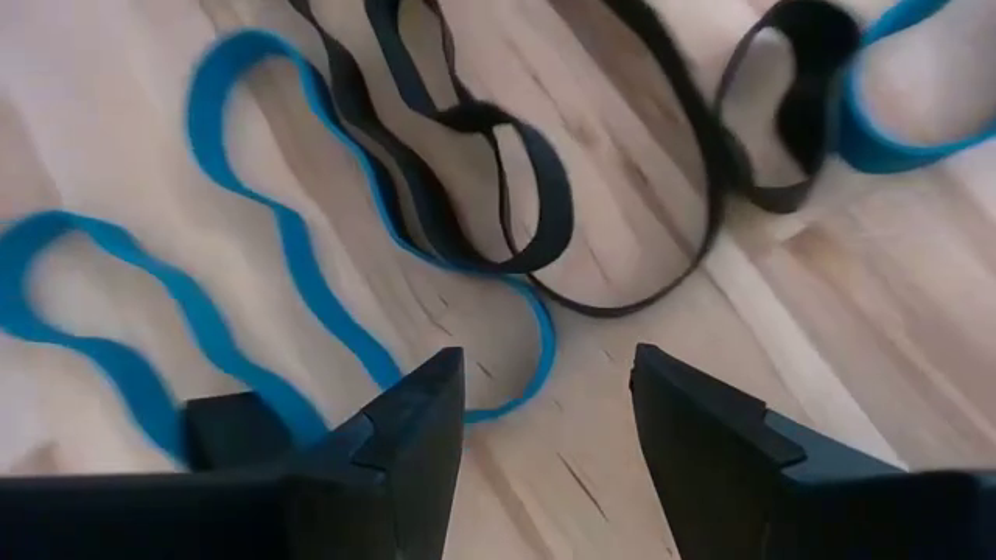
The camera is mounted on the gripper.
Please state the horizontal and vertical adjustment that aligns the gripper's axis with the blue strip at (876,154). [cm]
right by 8.2 cm, up by 4.1 cm
how far till the fingertips are even with the blue strip at (876,154)
[cm]
about 3.3 cm
